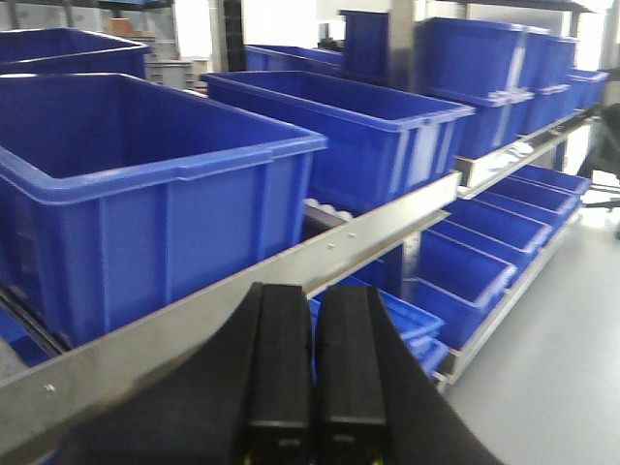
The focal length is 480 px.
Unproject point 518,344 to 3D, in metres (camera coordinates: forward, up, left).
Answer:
(1.592, -0.439, -0.731)

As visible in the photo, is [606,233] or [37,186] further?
[606,233]

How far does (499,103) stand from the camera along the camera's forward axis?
1.166 m

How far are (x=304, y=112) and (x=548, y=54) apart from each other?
84.9cm

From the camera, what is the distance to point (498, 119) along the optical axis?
1.225 meters

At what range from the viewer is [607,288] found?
6.396 feet

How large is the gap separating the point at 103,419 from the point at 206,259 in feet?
1.571

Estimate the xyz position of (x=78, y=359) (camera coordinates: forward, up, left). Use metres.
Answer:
(0.433, -0.133, 0.192)

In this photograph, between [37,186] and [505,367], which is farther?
[505,367]

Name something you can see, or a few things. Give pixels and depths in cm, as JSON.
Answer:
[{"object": "big bin", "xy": [146, 185], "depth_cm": 44.0}]

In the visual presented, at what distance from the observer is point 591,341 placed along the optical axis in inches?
63.12

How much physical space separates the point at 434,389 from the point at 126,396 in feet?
1.455

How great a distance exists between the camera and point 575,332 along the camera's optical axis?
165.0 centimetres

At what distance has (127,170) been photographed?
1.417 ft

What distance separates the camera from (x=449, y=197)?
1.017m

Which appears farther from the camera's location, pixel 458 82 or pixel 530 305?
pixel 530 305

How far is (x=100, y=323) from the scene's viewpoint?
18.30 inches

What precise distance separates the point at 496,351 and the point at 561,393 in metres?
0.226
